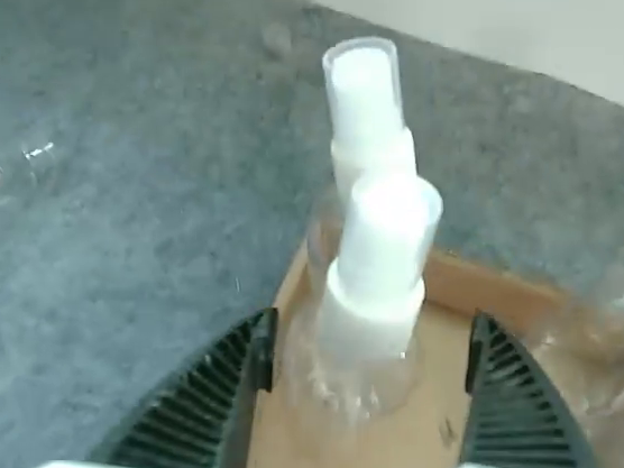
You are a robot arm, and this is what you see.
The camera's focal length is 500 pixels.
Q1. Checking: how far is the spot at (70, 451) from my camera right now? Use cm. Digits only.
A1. 21.1

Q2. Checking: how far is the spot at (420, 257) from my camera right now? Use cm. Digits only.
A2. 10.4

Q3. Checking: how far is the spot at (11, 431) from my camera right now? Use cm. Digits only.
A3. 21.5

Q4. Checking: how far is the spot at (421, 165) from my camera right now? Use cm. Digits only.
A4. 27.9

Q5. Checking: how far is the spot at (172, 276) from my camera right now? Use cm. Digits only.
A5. 24.8

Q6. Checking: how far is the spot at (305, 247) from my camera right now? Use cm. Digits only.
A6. 21.1

